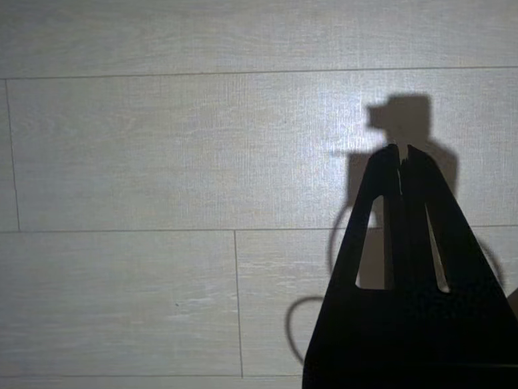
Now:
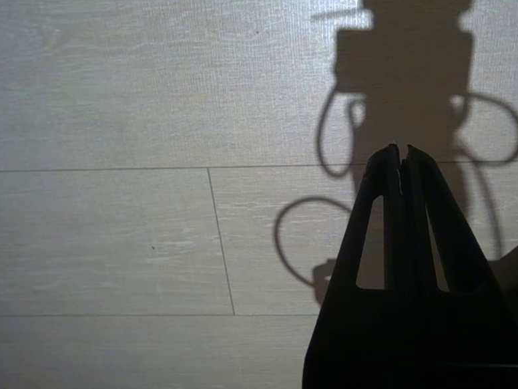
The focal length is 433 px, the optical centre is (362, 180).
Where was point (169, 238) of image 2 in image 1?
[192, 295]
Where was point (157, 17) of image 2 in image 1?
[211, 110]
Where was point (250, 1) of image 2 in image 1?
[281, 100]
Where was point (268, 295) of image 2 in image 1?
[275, 354]
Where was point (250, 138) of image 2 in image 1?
[272, 204]
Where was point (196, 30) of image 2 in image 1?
[239, 120]
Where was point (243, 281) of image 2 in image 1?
[254, 339]
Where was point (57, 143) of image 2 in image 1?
[113, 207]
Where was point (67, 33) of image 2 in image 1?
[140, 121]
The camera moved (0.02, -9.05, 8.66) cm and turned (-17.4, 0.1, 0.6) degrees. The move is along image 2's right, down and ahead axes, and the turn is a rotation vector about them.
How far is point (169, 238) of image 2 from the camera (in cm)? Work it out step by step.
Same point in image 1: (192, 295)
Lens distortion: small
Without the rotation = (192, 295) rotated by (17.4, -0.1, -0.6) degrees = (197, 163)
Disparity in y = 163 - 238 = -75 px
Pixels from centre = 163 - 180 = -17 px
Depth = (focal length * move down - pixels from centre * move ahead) / disparity = (433 * (-9.05) - (-17) * 8.66) / (-75) = (-3918.65 - (-147.22)) / (-75) = -3771.43 / (-75) = 50.3 cm
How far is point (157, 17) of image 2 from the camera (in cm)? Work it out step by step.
Same point in image 1: (211, 110)
Lens distortion: small
Without the rotation = (211, 110) rotated by (17.4, -0.1, -0.6) degrees = (193, -35)
Disparity in y = -35 - 17 = -52 px
Pixels from centre = -35 - 180 = -215 px
Depth = (focal length * move down - pixels from centre * move ahead) / disparity = (433 * (-9.05) - (-215) * 8.66) / (-52) = (-3918.65 - (-1861.9)) / (-52) = -2056.75 / (-52) = 39.6 cm
